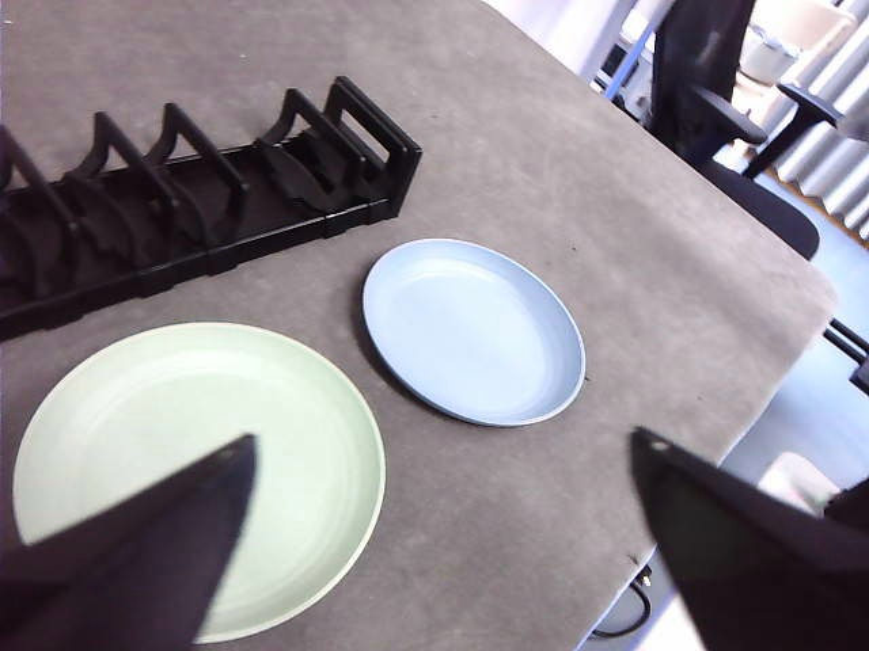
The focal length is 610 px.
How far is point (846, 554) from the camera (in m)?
0.081
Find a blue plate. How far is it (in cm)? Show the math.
Position in the image: (474, 330)
Edges: (365, 280), (580, 387)
Span in the image = sqrt((580 - 365)^2 + (387 - 280)^2) = 240 px
Actual span ≈ 20.0 cm
Depth = focal length * actual span / span in the image = 610 * 20.0 / 240 = 50.8 cm
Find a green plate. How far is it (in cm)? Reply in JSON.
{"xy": [204, 393], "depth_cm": 40.6}
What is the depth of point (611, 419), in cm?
53.3
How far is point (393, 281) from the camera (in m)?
0.528
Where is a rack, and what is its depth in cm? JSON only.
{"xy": [190, 197], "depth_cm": 48.6}
